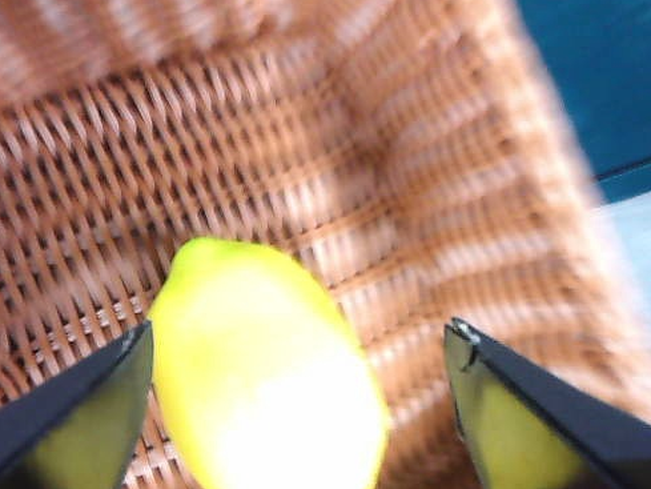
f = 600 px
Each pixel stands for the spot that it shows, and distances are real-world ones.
[request] How distant is the spot at pixel (378, 273) from the spot at pixel (24, 33)?
[reply] 13.5 cm
[request] If I'm looking through this camera, how far away is the basket @ (305, 164)?
[reply] 20.9 cm
[request] The spot at pixel (21, 424) and the spot at pixel (131, 129): which one is nearer to the camera?
[reply] the spot at pixel (21, 424)
[request] Is a lemon visible? Write 1 for yes and 0 for no.
[reply] 1
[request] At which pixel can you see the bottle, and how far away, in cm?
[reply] not in view
